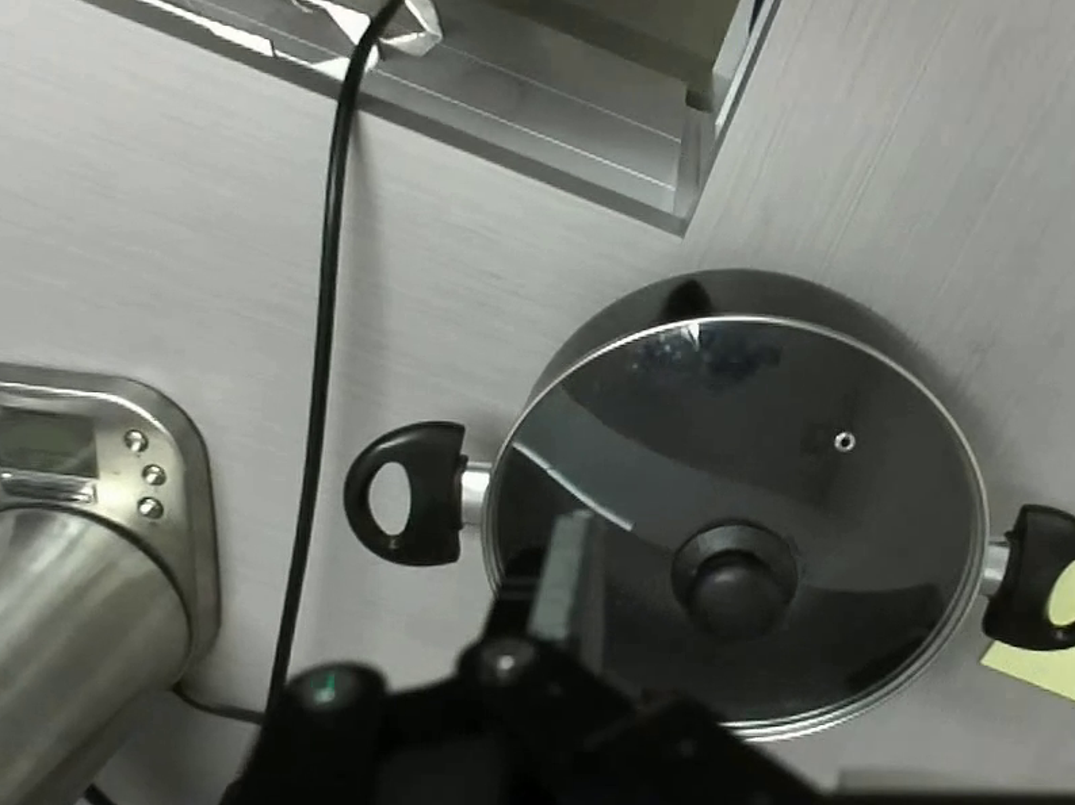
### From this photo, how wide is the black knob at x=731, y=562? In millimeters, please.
56 millimeters

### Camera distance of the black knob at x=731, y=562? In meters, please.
0.446 meters

